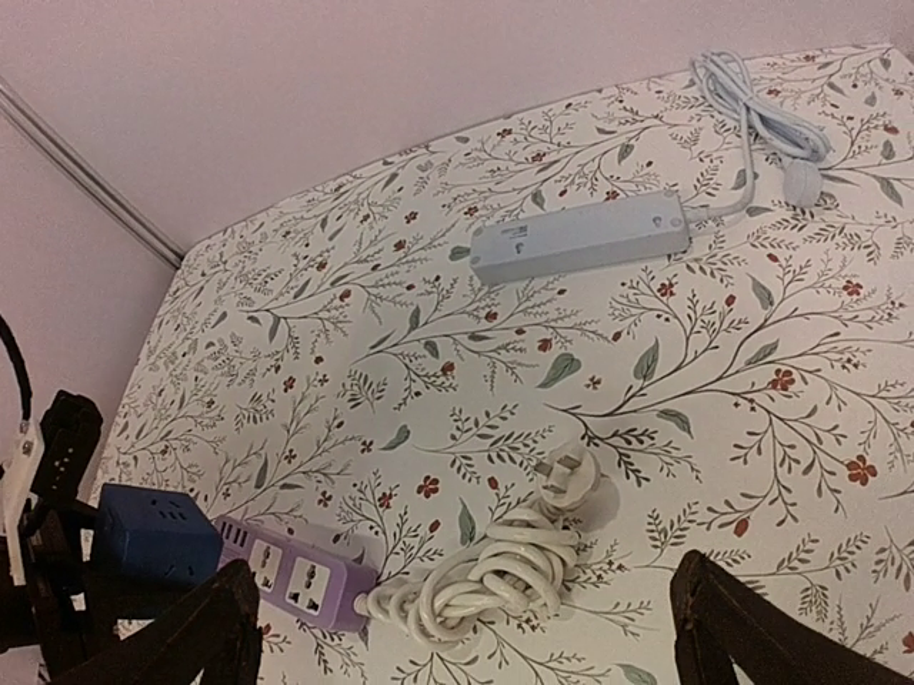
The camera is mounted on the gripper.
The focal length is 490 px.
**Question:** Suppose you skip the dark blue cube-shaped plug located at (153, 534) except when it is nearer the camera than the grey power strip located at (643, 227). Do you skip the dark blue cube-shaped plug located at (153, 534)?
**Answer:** no

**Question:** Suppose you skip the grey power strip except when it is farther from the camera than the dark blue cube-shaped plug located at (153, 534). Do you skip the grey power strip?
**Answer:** no

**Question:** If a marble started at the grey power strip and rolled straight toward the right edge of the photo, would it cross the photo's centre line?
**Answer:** no

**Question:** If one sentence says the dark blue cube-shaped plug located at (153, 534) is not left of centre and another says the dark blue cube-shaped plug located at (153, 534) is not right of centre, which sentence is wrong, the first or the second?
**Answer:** the first

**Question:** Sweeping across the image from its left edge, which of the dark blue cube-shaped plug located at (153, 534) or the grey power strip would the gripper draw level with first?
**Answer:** the dark blue cube-shaped plug

